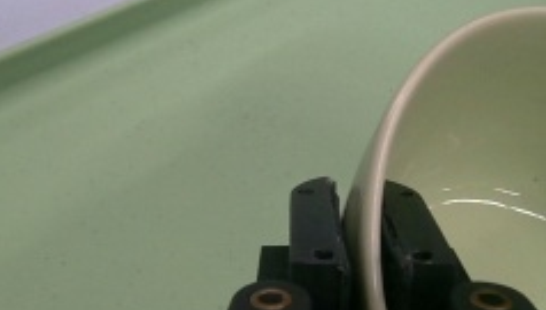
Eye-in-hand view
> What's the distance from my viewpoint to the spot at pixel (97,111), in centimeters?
About 14.9 centimeters.
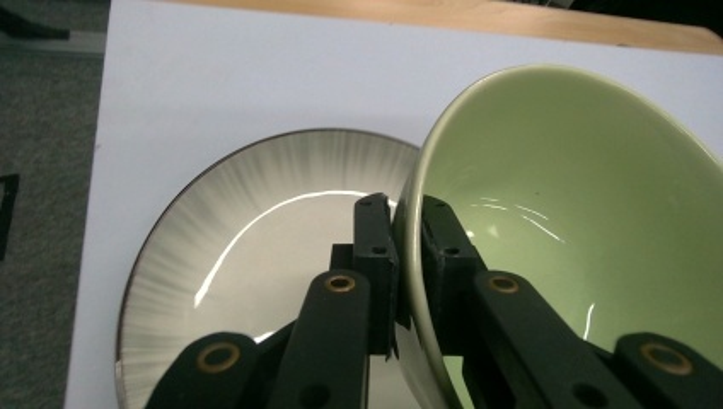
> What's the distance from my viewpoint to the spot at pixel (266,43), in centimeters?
About 25.1 centimeters.
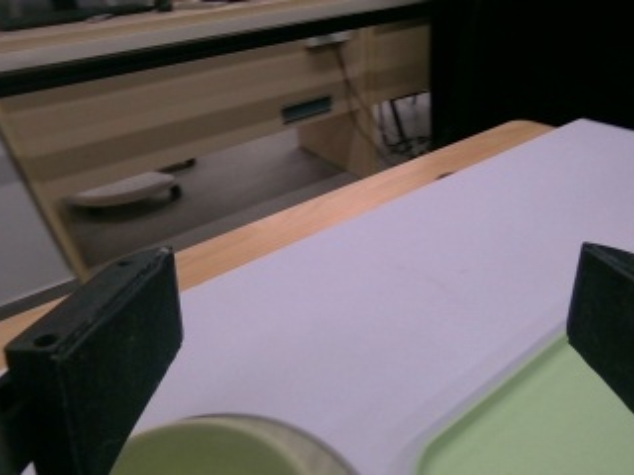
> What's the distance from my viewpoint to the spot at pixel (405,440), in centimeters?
About 23.7 centimeters.
